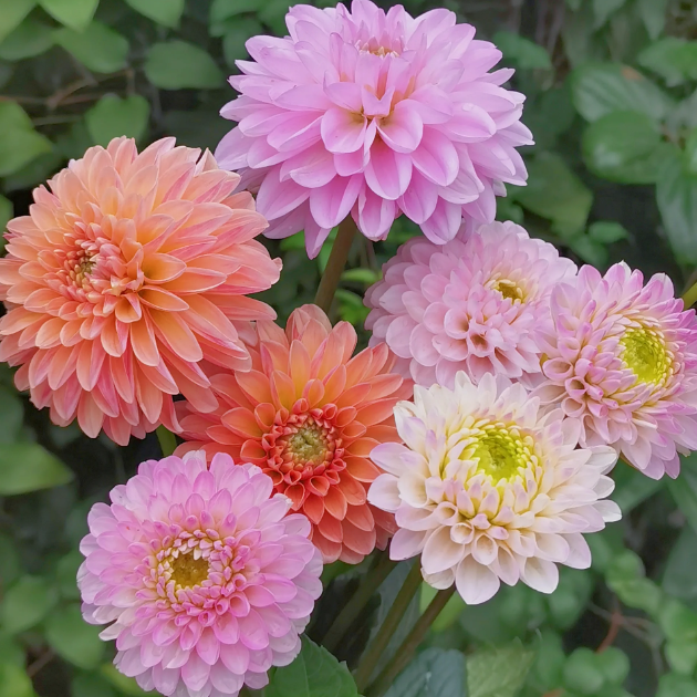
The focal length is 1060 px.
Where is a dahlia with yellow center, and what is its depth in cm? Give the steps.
Position in the image: (310, 425)
Edge pixels: (261, 323), (367, 553)
Size in the image = √((367 - 261)² + (553 - 323)²) = 253 px
Physical size ≈ 10.8 cm
Depth = focal length · physical size / size in the image = 1060 · 10.8 / 253 = 45.2 cm
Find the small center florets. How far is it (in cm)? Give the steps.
Position in the image: (500, 451)
Edge pixels: (465, 449), (533, 455)
Size in the image = √((533 - 465)² + (455 - 449)²) = 68 px
Physical size ≈ 2.7 cm
Depth = focal length · physical size / size in the image = 1060 · 2.7 / 68 = 42.1 cm
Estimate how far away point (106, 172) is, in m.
0.443
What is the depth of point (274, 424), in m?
0.451
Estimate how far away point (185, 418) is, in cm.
45.1
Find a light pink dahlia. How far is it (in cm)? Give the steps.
Position in the image: (490, 487)
Edge pixels: (380, 445), (601, 529)
Size in the image = √((601 - 380)² + (529 - 445)²) = 236 px
Physical size ≈ 9.2 cm
Depth = focal length · physical size / size in the image = 1060 · 9.2 / 236 = 41.3 cm
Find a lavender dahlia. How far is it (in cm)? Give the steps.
Position in the image: (467, 304)
Edge pixels: (372, 335), (575, 269)
Size in the image = √((575 - 372)² + (335 - 269)²) = 213 px
Physical size ≈ 9.5 cm
Depth = focal length · physical size / size in the image = 1060 · 9.5 / 213 = 47.3 cm
